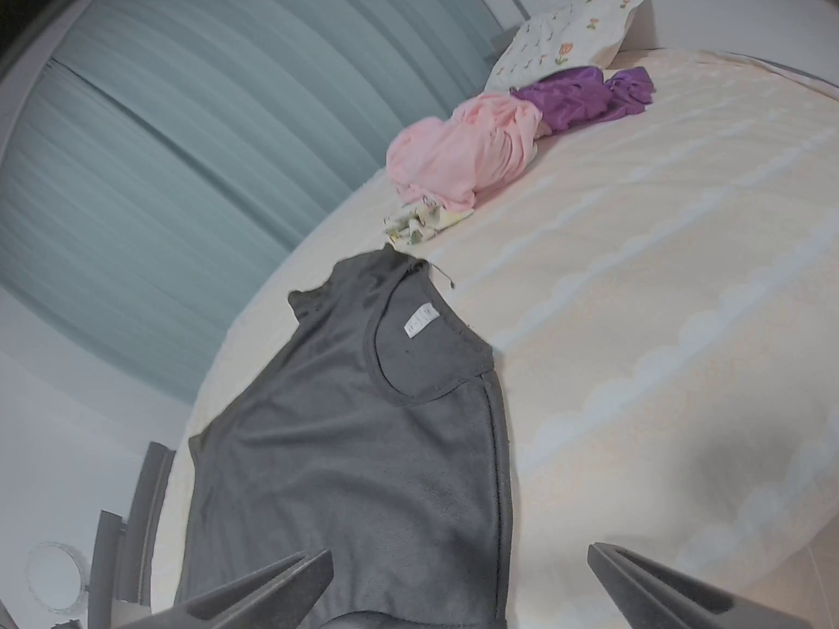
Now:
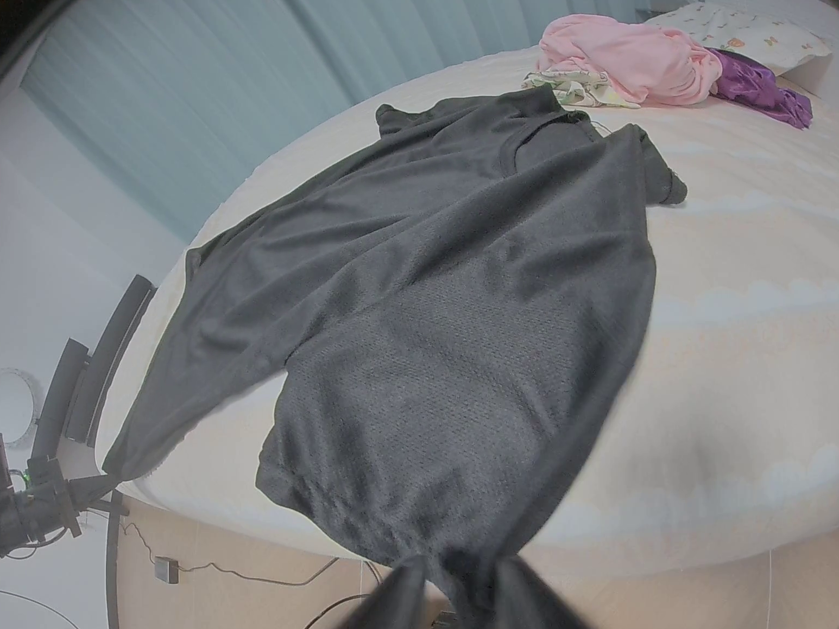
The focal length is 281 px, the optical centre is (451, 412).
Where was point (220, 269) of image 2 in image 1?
[217, 459]
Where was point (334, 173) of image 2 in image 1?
[274, 365]
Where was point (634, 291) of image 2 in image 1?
[441, 477]
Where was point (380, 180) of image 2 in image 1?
[302, 378]
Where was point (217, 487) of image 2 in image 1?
out of view
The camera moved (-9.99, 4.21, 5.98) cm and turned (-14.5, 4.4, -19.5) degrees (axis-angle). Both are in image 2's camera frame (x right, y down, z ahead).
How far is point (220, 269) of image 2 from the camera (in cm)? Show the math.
Match in image 1: (217, 459)
Lens distortion: too large to triangulate
Depth ≈ 29.9 cm
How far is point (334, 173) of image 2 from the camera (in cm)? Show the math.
Match in image 1: (274, 365)
Lens distortion: too large to triangulate
Depth ≈ 26.8 cm
